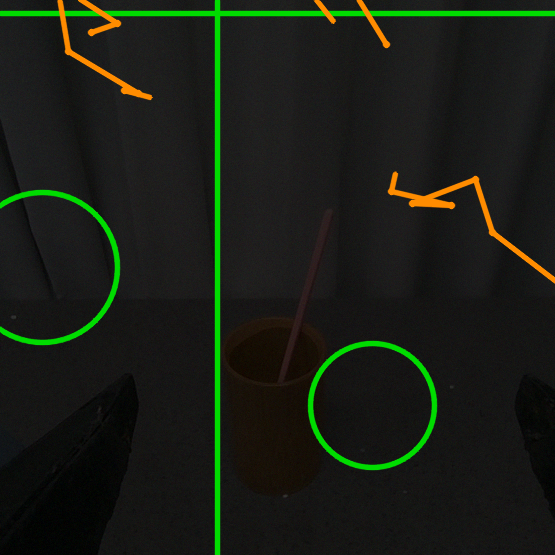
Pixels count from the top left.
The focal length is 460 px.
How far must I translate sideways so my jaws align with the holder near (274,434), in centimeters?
left: 1.3 centimeters
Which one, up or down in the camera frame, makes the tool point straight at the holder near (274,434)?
down
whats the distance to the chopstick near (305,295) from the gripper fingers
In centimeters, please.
26.8 centimeters
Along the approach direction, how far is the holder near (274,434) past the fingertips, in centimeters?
16.5 centimeters
